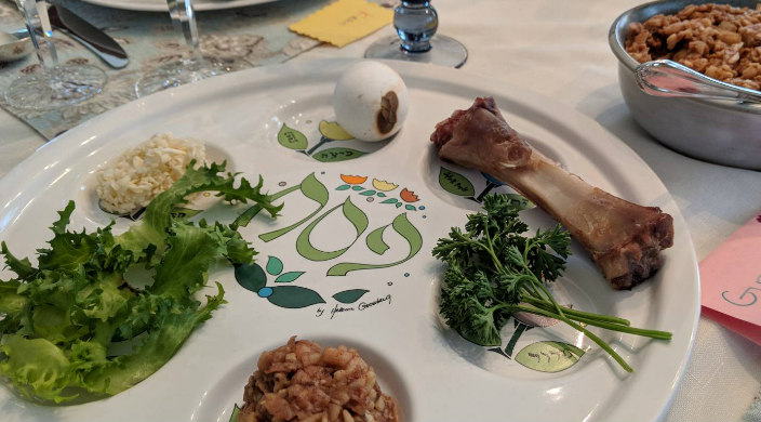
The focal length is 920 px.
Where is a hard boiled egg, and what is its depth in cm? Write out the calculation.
Location: (370, 101)
Endpoints: (361, 62), (379, 140)
Size in the image = √((379 - 361)² + (140 - 62)²) = 80 px
Real size ≈ 4.8 cm
Depth = focal length · real size / size in the image = 920 · 4.8 / 80 = 55.2 cm
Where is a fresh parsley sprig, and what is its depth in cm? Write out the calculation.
Location: (511, 276)
Endpoints: (440, 239), (669, 339)
Size in the image = √((669 - 440)² + (339 - 239)²) = 250 px
Real size ≈ 12.4 cm
Depth = focal length · real size / size in the image = 920 · 12.4 / 250 = 45.6 cm
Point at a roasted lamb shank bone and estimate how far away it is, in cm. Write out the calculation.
Location: (560, 193)
Endpoints: (448, 119), (659, 262)
Size in the image = √((659 - 448)² + (262 - 119)²) = 255 px
Real size ≈ 13.8 cm
Depth = focal length · real size / size in the image = 920 · 13.8 / 255 = 49.8 cm
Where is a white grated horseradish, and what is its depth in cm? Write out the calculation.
Location: (146, 172)
Endpoints: (101, 199), (199, 141)
Size in the image = √((199 - 101)² + (199 - 141)²) = 114 px
Real size ≈ 6.5 cm
Depth = focal length · real size / size in the image = 920 · 6.5 / 114 = 52.5 cm
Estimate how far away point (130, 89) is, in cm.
64.9
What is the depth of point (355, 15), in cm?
74.2
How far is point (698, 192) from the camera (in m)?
0.538
